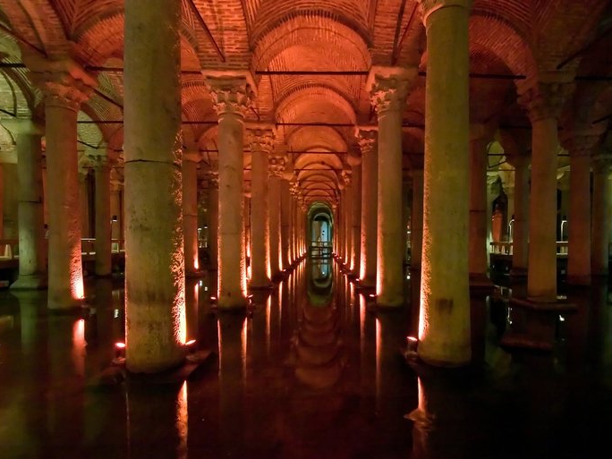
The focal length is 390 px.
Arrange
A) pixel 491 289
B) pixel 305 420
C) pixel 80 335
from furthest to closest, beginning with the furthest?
pixel 491 289
pixel 80 335
pixel 305 420

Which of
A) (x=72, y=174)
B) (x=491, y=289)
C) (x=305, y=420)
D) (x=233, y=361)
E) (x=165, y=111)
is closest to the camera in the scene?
(x=305, y=420)

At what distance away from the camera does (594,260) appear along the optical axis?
49.6 feet

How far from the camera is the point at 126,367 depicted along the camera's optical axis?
15.8 feet

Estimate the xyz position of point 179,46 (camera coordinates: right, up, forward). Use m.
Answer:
(-1.60, 2.31, 4.92)

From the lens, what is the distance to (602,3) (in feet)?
25.3

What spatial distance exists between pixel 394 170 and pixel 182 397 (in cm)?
633

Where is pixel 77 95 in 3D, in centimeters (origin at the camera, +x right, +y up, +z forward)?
(-522, 307, 899)

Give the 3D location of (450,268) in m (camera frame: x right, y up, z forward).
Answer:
(1.82, -0.50, 4.80)

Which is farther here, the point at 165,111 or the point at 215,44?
the point at 215,44

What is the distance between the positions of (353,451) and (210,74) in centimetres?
779

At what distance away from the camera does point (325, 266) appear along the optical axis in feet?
79.2

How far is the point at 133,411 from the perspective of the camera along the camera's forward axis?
3916 millimetres

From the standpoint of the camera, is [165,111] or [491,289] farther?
[491,289]

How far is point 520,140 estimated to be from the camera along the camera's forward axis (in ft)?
49.2

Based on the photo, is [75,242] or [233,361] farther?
[75,242]

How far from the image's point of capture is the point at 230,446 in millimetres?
3224

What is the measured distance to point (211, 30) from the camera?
8245mm

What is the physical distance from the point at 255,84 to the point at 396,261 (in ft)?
17.4

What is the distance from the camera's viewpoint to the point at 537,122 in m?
8.98

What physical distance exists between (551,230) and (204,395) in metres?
8.43

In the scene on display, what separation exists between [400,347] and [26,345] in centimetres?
605

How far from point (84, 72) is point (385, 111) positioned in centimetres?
691
